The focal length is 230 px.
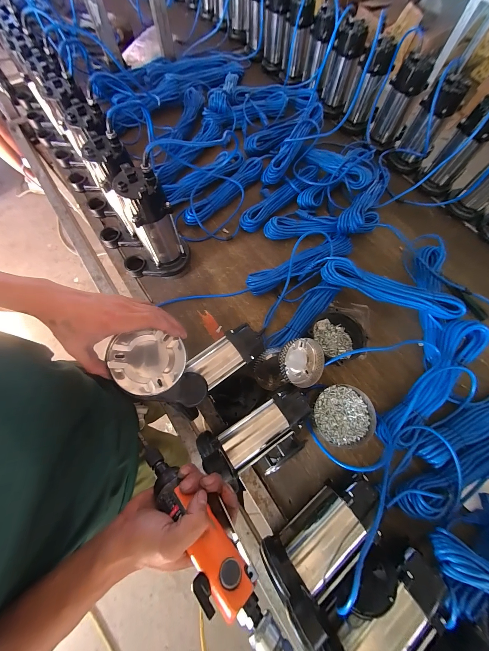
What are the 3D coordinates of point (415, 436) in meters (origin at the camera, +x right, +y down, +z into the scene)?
(0.360, 0.234, 0.481)

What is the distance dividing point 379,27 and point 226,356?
3.364 feet

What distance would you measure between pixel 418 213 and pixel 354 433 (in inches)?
30.94

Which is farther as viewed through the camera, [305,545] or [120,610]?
[120,610]

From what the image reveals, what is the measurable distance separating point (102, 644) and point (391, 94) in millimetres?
2509

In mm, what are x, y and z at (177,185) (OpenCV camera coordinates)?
(-216, -452, 736)

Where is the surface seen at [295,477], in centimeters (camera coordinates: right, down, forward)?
(11.3, 34.1, 51.0)

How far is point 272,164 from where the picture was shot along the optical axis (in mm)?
771

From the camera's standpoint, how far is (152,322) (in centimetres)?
29.2

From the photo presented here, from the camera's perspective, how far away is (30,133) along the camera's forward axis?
947 mm

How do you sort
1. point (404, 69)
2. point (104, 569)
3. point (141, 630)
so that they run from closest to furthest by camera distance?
point (104, 569)
point (404, 69)
point (141, 630)

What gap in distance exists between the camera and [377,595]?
0.374m

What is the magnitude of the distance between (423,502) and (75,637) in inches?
64.94

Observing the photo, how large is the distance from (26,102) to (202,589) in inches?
58.08

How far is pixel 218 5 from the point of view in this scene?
1196 millimetres

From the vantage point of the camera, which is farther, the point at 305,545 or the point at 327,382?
the point at 327,382

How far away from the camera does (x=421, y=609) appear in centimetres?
36.3

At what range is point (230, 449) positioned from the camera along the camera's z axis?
448mm

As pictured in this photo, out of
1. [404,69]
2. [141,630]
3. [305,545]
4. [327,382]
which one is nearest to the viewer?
[305,545]

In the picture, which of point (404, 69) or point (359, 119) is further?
point (359, 119)

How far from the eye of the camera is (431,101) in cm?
69.7

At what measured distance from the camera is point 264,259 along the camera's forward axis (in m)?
0.711

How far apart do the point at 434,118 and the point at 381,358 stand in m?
0.776
